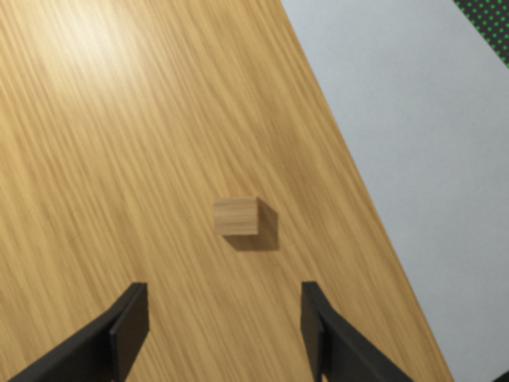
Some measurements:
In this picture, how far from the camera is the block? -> 29.7 cm
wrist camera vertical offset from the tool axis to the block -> up by 0.6 cm
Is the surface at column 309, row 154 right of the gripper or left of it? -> right
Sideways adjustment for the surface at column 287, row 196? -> right by 4.4 cm
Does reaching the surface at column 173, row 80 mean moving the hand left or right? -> left
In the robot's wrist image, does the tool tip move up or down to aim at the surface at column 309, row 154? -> up
